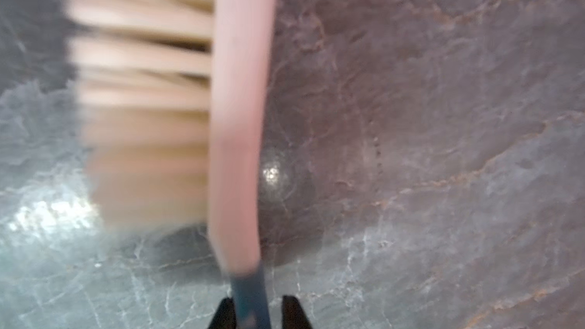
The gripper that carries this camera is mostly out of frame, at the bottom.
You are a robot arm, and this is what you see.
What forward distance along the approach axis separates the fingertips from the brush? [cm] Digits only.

1.0

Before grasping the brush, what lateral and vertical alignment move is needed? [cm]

3.0 to the left / 7.5 up

